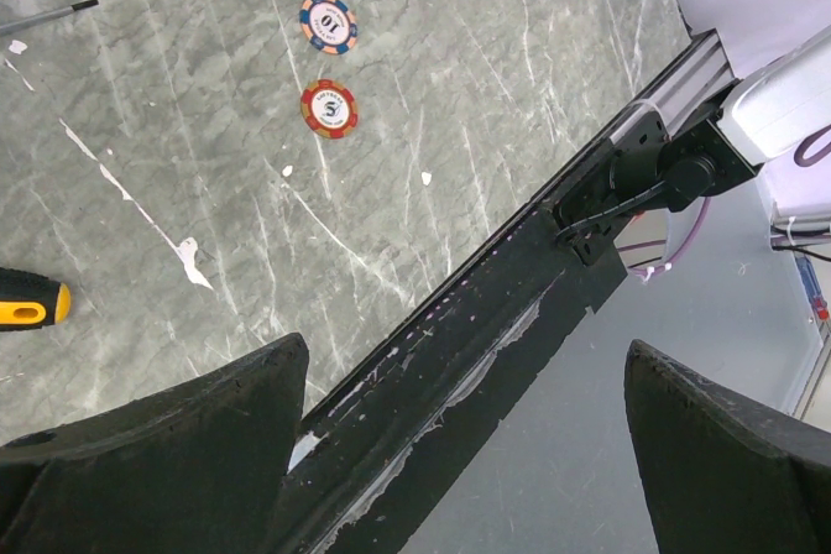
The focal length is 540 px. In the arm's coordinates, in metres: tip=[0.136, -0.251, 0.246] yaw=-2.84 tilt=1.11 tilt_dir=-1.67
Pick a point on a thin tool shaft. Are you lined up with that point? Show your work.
Thin tool shaft: pixel (24, 24)
Spot straight below the gripper: (244, 333)
Offset right in the picture ≈ -0.116 m
Offset up in the picture ≈ 0.156 m
Picture right, in the arm's axes = (cos(yaw), sin(yaw)) = (cos(-2.84), sin(-2.84)) = (-0.955, -0.297)
Picture up, in the arm's axes = (-sin(yaw), cos(yaw)) = (0.297, -0.955)
Move = offset right × picture right + offset up × picture up = -0.116 × (-0.955, -0.297) + 0.156 × (0.297, -0.955) = (0.157, -0.115) m
Target = tip + move = (0.136, -0.251) + (0.157, -0.115) = (0.293, -0.366) m
Length of the move = √(0.157² + (-0.115)²) = 0.195 m
Lined up (within 0.02 m)? 0.195 ≥ 0.02, so no
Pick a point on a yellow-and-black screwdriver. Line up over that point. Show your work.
Yellow-and-black screwdriver: pixel (16, 299)
Spot straight below the gripper: (244, 333)
Offset right in the picture ≈ -0.108 m
Offset up in the picture ≈ 0.016 m
Picture right, in the arm's axes = (cos(yaw), sin(yaw)) = (cos(-2.84), sin(-2.84)) = (-0.955, -0.297)
Picture up, in the arm's axes = (-sin(yaw), cos(yaw)) = (0.297, -0.955)
Move = offset right × picture right + offset up × picture up = -0.108 × (-0.955, -0.297) + 0.016 × (0.297, -0.955) = (0.108, 0.017) m
Target = tip + move = (0.136, -0.251) + (0.108, 0.017) = (0.244, -0.234) m
Length of the move = √(0.108² + 0.017²) = 0.109 m
Lined up before moving (within 0.02 m)? 0.109 ≥ 0.02, so no
